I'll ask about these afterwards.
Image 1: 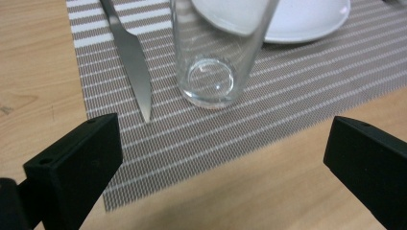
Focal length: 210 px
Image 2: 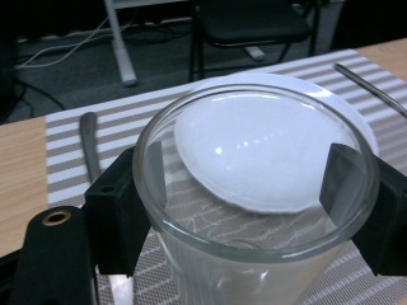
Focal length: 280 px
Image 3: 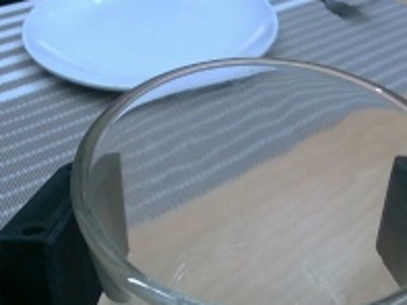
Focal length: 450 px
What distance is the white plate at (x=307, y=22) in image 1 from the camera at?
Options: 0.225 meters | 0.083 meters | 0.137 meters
0.225 meters
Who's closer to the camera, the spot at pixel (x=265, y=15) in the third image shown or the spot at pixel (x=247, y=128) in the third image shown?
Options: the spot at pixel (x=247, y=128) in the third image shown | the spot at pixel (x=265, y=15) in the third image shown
the spot at pixel (x=247, y=128) in the third image shown
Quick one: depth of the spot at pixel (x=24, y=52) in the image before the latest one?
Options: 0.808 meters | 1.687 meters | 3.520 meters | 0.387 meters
1.687 meters
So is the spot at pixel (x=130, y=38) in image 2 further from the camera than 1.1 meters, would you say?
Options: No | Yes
Yes
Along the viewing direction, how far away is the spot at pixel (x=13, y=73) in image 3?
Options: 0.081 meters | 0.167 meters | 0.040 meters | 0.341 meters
0.341 meters
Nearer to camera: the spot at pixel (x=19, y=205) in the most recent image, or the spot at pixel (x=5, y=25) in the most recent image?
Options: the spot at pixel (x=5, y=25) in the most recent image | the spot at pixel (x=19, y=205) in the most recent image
the spot at pixel (x=19, y=205) in the most recent image
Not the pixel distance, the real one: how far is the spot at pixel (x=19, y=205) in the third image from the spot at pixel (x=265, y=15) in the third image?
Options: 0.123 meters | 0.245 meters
0.245 meters
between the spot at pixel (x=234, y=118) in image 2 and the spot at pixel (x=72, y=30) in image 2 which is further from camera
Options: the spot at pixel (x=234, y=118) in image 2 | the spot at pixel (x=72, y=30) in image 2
the spot at pixel (x=72, y=30) in image 2
